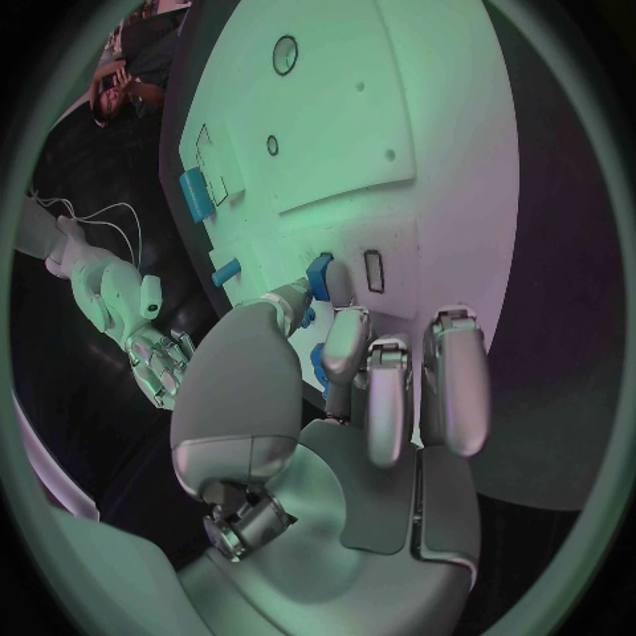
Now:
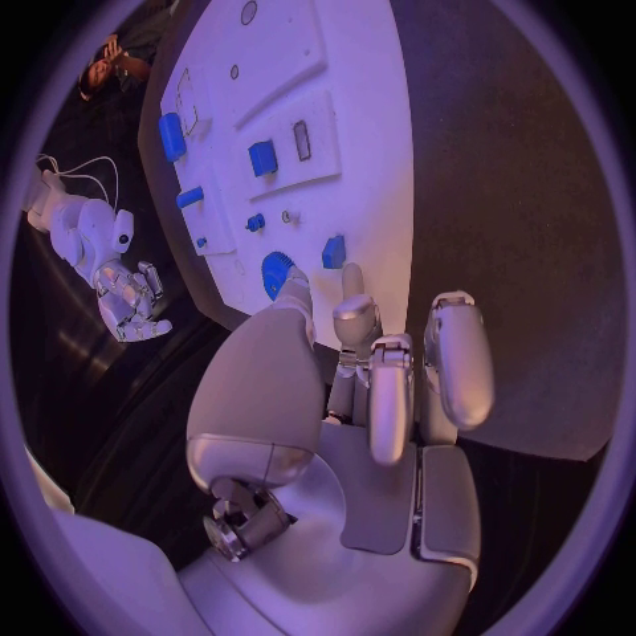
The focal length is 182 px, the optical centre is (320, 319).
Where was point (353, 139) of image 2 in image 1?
[436, 288]
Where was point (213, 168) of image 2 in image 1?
[251, 244]
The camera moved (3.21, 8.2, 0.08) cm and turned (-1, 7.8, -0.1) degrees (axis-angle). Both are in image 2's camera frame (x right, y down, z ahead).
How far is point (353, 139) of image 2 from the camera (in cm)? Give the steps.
Same point in image 1: (436, 288)
Lens distortion: too large to triangulate
Estimated depth ≈ 9.9 cm
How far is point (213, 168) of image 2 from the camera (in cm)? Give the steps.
Same point in image 1: (251, 244)
Lens distortion: too large to triangulate
Estimated depth ≈ 17.7 cm
